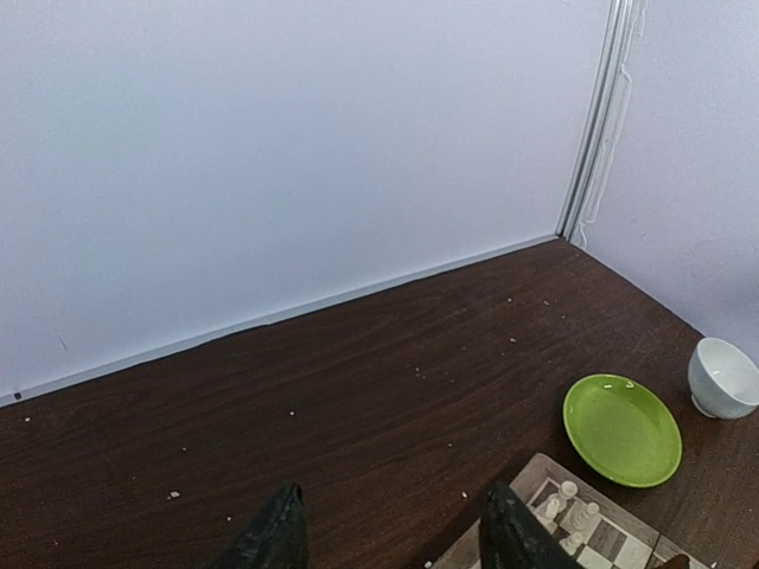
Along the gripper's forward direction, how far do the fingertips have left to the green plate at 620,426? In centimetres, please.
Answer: 22 cm.
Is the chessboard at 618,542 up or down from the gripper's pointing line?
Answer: Down.
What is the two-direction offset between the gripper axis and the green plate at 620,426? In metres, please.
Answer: 0.25 m right / 0.20 m down.
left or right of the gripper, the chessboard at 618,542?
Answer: Right.
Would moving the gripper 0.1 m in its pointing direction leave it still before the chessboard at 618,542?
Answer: No.
